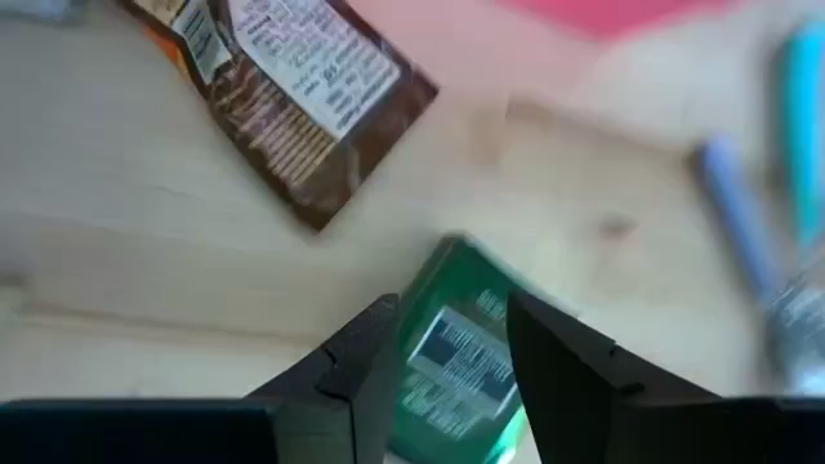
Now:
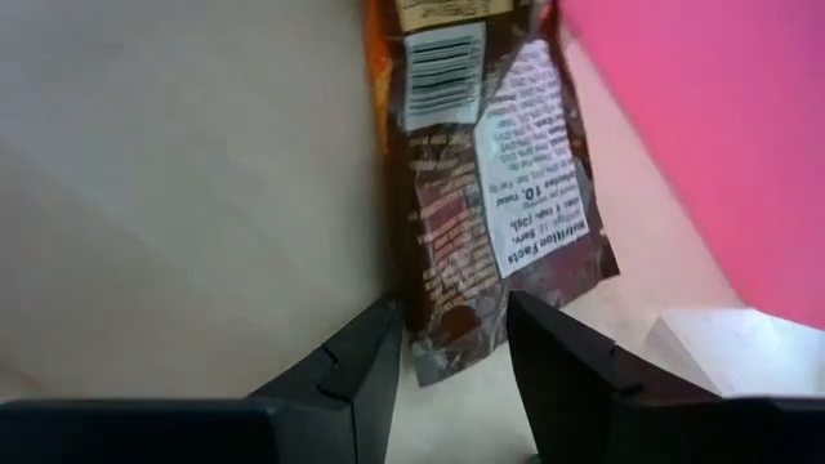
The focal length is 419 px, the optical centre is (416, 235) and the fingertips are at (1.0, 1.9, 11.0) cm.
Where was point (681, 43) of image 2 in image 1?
out of view
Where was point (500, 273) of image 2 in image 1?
[336, 138]
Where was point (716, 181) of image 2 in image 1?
out of view
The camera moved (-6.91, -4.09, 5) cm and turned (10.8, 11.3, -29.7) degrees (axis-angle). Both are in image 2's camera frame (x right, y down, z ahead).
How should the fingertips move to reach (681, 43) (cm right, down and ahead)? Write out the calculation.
In image 1: out of view, so can't triangulate
Estimated depth ≈ 11.7 cm
Right of the camera ≈ 7.5 cm
Down from the camera ≈ -5.5 cm
From the fingertips = (right, down, depth) - fingertips = (7.5, -5.5, 11.7) - (1.0, 1.9, 11.0) = (6.5, -7.4, 0.7) cm
Between the fingers? no
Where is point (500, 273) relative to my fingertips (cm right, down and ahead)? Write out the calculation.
In image 1: (336, 138)
Lens distortion: small
Corrected for the turn = (336, 138) rotated by (-10.8, -11.3, 29.7) degrees = (295, 165)
Parallax in x = 295 - 500 = -205 px
Pixels from centre = 295 - 416 = -121 px
Depth = (focal length · move right - pixels from centre · move ahead) / parallax = (419 · (-6.91) - (-121) · 5) / (-205) = (-2895.29 - (-605)) / (-205) = -2290.29 / (-205) = 11.2 cm
Right of the camera = (x - centre x) · depth / focal length = (500 - 416) · 11.2 / 419 = 2.2 cm
Down from the camera = (y - centre y) · depth / focal length = (273 - 235) · 11.2 / 419 = 1.0 cm
From the fingertips = (right, down, depth) - fingertips = (2.2, 1.0, 11.2) - (1.0, 1.9, 11.0) = (1.2, -0.9, 0.2) cm
Between the fingers? maybe
